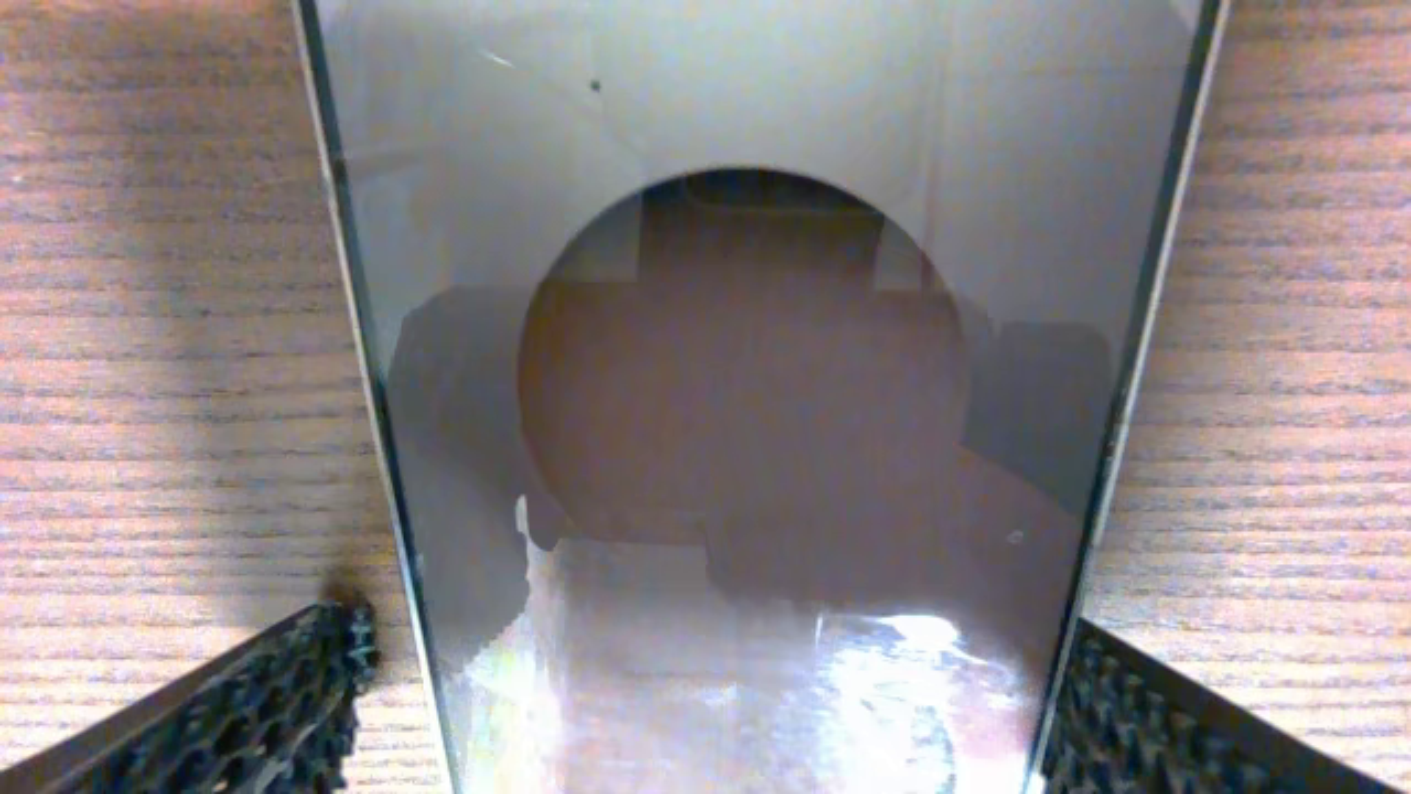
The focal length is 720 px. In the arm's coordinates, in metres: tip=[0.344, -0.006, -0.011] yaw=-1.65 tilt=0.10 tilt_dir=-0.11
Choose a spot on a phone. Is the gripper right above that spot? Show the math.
Phone: pixel (757, 234)
Going straight down, the gripper lands at: (703, 651)
Offset right in the image ≈ 0.006 m
Offset up in the image ≈ 0.056 m
Image right, in the arm's axes = (cos(yaw), sin(yaw)) = (cos(-1.65), sin(-1.65)) = (-0.079, -0.997)
Image up, in the arm's axes = (-sin(yaw), cos(yaw)) = (0.997, -0.079)
Move = offset right * image right + offset up * image up = 0.006 * (-0.079, -0.997) + 0.056 * (0.997, -0.079) = (0.055, -0.010) m
Target = tip + move = (0.344, -0.006) + (0.055, -0.010) = (0.399, -0.016) m
Length of the move = sqrt(0.055^2 + (-0.010)^2) = 0.056 m
Lined up (within 0.02 m)? 0.056 >= 0.02, so no
